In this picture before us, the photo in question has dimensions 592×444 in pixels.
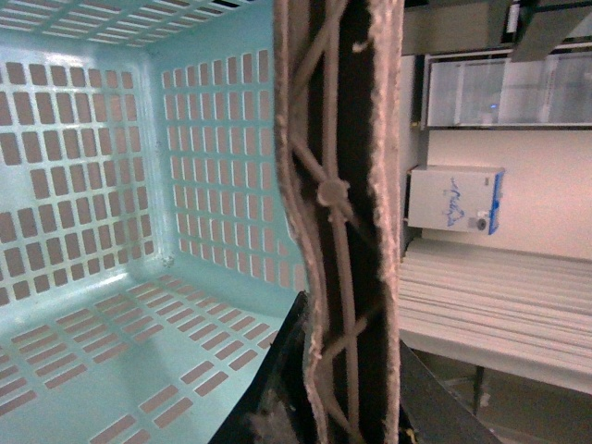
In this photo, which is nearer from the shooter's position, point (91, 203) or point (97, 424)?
point (97, 424)

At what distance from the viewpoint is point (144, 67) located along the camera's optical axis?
312 mm

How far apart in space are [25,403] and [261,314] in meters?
0.166

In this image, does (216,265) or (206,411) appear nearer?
(206,411)

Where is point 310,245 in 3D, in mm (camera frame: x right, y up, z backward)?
(3, -4, -73)

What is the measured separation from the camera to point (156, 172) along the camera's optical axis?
34.3 centimetres

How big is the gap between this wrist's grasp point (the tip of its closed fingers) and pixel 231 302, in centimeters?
23.8

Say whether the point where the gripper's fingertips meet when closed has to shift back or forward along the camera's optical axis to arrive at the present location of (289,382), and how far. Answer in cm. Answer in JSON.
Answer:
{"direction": "back", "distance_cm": 3.1}

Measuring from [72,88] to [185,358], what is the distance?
0.720 feet

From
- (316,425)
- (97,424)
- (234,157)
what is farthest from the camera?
(234,157)

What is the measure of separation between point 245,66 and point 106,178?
0.504 feet

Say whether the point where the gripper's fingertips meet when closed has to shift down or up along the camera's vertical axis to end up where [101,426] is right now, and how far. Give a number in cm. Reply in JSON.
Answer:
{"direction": "down", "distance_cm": 9.5}

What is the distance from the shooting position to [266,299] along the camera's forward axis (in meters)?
0.310

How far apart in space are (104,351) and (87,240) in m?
0.098

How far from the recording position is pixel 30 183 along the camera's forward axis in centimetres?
27.2

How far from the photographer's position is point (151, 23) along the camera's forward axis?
0.820ft

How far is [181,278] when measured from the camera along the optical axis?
36.0cm

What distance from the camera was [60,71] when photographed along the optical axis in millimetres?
269

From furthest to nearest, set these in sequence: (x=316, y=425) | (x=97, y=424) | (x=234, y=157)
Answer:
(x=234, y=157)
(x=97, y=424)
(x=316, y=425)

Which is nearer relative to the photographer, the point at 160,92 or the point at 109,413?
the point at 109,413

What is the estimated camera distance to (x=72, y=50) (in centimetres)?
27.1

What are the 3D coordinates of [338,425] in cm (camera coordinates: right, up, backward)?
(0.8, -3.8, -7.0)

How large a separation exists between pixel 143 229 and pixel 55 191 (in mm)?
82

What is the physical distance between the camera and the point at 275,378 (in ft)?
0.236

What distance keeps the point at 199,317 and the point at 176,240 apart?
0.300 ft

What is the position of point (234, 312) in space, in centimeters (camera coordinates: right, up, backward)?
(-5.2, -7.3, -31.5)

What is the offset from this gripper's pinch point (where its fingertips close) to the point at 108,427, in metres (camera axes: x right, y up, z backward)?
(-0.118, -0.096, -0.111)
